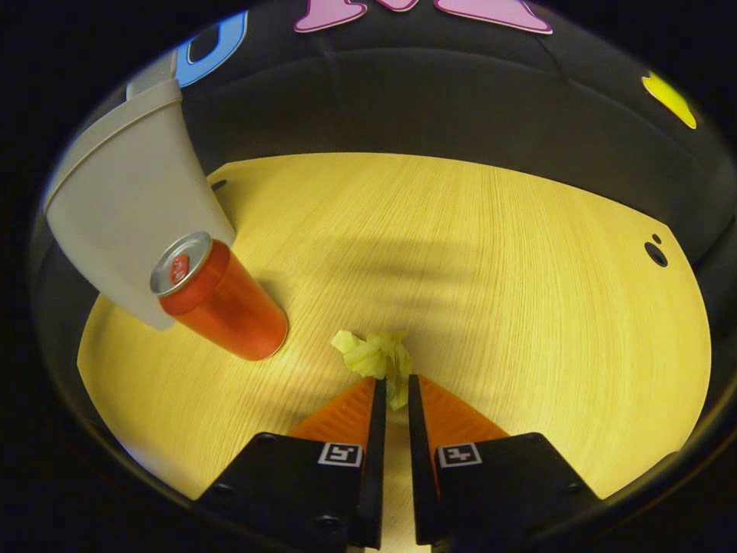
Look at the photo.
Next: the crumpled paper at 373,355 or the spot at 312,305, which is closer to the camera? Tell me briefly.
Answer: Going with the crumpled paper at 373,355.
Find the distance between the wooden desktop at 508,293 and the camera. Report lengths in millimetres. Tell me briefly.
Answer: Approximately 204 mm.
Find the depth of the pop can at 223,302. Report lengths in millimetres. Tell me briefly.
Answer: The pop can at 223,302 sits about 130 mm away.
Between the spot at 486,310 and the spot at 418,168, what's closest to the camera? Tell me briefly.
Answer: I'd say the spot at 486,310.
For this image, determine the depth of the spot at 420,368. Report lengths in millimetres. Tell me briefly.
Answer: 175 mm.
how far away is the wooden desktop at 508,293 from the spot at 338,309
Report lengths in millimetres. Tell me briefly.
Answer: They're about 162 mm apart.
